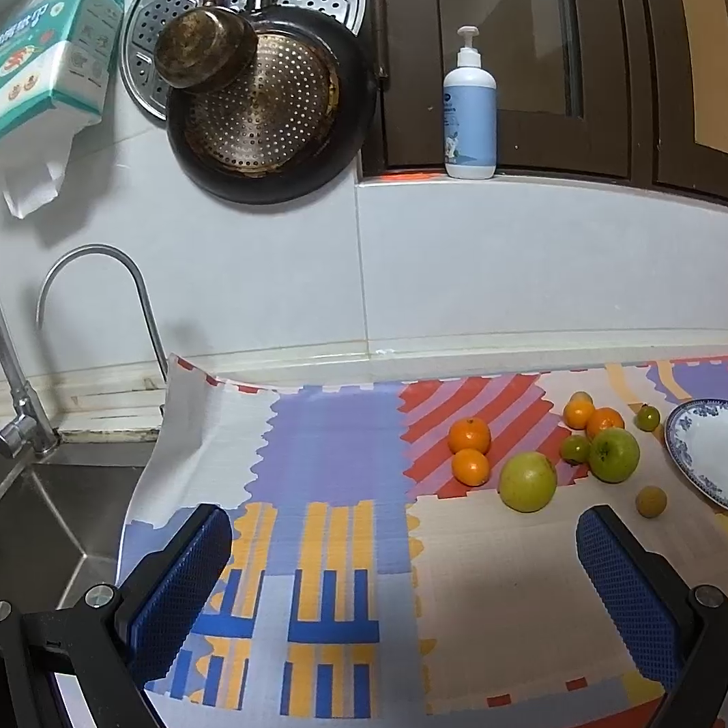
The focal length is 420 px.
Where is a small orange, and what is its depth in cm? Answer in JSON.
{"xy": [471, 431], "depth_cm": 38.5}
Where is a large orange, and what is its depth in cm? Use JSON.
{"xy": [607, 415], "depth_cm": 38.5}
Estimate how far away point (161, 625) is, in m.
0.065
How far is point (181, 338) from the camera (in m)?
0.481
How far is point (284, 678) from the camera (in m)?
0.211
